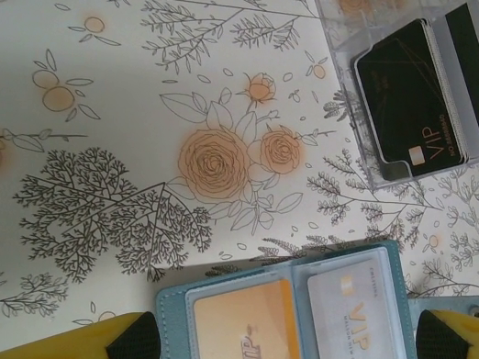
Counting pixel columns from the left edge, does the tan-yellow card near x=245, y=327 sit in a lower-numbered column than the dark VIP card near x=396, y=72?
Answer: yes
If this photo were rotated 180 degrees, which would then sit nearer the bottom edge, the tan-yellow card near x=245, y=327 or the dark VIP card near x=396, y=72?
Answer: the dark VIP card
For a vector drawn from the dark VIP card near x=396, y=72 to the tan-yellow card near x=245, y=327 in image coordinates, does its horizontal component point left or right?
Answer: left
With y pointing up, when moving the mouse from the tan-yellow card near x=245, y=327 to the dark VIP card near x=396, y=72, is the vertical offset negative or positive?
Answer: positive
